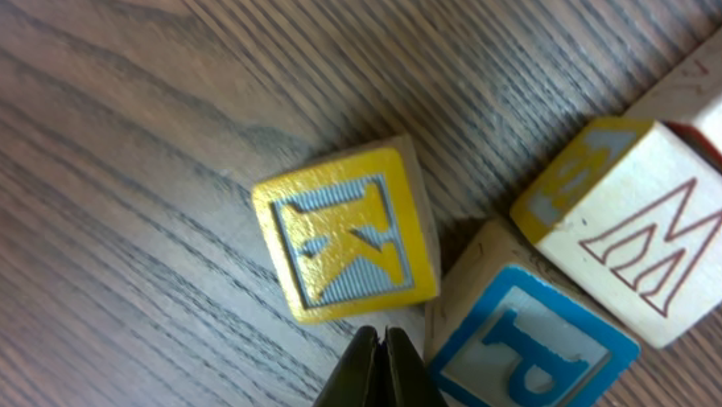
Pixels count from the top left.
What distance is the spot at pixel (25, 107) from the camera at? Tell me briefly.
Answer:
12.1cm, roughly.
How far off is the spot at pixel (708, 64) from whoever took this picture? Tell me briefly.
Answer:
Roughly 7.8cm from the viewpoint.
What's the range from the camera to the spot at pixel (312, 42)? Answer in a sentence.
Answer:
It's about 10.3cm away.
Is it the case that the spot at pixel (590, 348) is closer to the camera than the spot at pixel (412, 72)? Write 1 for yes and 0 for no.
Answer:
1
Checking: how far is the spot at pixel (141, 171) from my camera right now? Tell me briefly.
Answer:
Looks like 11.9cm.
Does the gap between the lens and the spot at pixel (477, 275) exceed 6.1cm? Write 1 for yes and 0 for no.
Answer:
1
